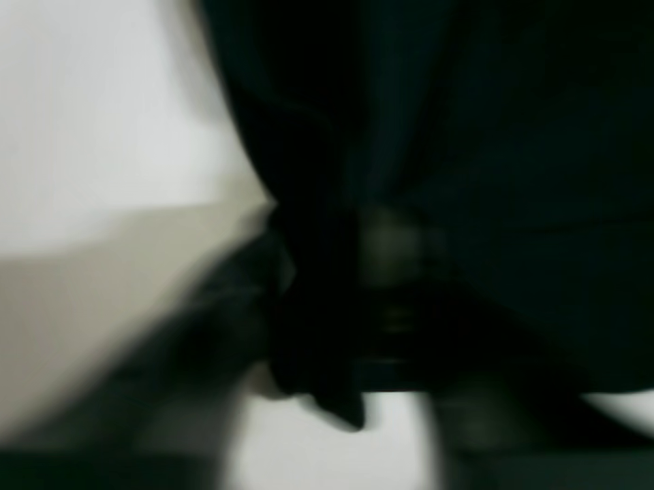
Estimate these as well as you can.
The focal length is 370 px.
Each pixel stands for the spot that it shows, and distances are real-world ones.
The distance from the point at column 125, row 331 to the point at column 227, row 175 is 66 mm.
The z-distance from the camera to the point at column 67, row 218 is 128 mm.
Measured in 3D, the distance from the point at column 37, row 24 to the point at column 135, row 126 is 47 mm.
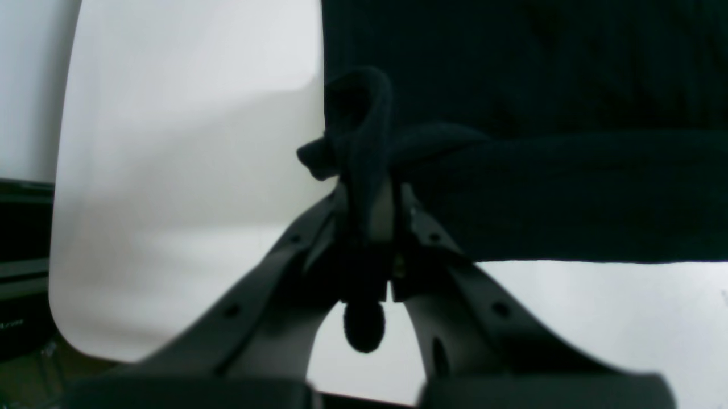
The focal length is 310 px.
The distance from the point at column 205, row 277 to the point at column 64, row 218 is 149 mm.
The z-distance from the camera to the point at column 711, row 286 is 198 mm.
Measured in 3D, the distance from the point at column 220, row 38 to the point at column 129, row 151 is 126 mm.
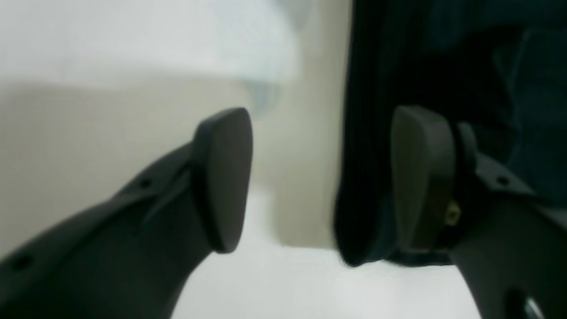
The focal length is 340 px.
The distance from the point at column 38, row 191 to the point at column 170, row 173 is 77 mm.
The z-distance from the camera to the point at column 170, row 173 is 87 mm.
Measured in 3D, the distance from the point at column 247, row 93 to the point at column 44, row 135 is 72 mm.
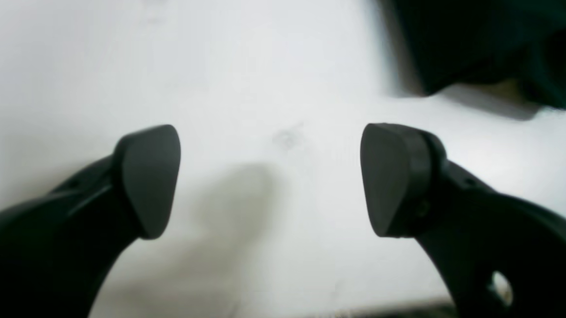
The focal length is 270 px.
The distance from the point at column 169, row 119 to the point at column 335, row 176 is 113 mm.
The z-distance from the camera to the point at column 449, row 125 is 188 mm.
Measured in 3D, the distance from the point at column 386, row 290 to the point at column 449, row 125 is 119 mm.
